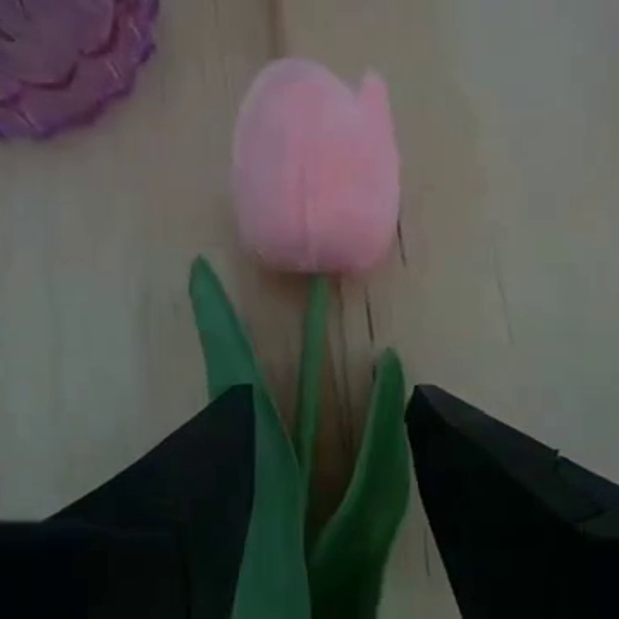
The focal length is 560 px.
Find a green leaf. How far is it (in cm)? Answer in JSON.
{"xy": [351, 552], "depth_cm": 11.6}
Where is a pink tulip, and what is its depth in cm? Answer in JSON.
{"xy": [317, 155], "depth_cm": 11.3}
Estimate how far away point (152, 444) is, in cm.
12.9
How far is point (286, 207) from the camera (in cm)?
11.2
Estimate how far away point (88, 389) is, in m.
0.13
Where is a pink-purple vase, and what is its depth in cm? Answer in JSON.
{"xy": [18, 66], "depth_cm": 12.1}
